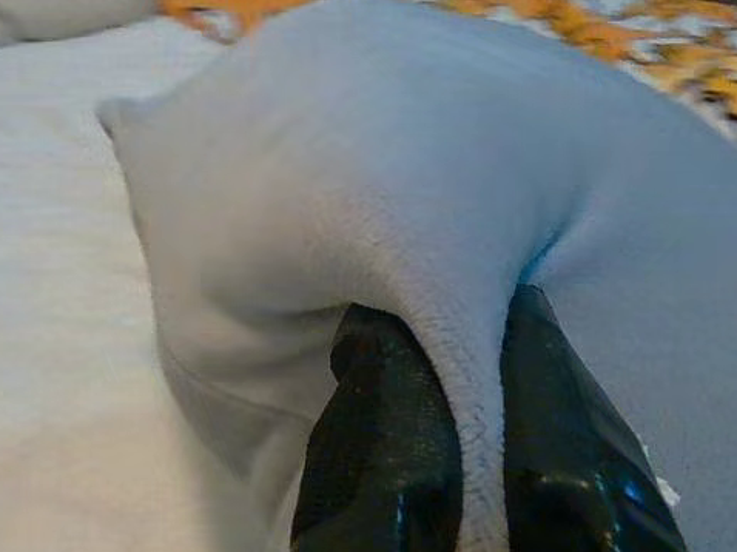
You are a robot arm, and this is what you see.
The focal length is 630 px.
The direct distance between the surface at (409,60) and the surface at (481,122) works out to 0.029 m.
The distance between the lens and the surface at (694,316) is 0.110 m.
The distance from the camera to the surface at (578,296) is 0.106 m.
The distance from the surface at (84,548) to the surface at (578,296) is 0.326 m.
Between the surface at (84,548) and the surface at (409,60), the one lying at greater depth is the surface at (84,548).
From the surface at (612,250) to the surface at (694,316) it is 0.018 m.
